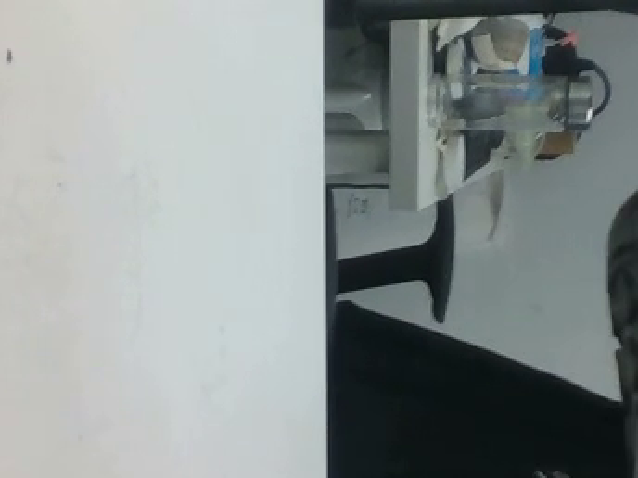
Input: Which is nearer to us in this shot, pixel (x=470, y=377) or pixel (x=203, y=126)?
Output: pixel (x=203, y=126)
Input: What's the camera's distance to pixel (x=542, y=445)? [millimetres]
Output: about 1480 mm
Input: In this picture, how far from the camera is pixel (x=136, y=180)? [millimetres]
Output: about 476 mm
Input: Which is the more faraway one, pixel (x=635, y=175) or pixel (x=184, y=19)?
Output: pixel (x=635, y=175)
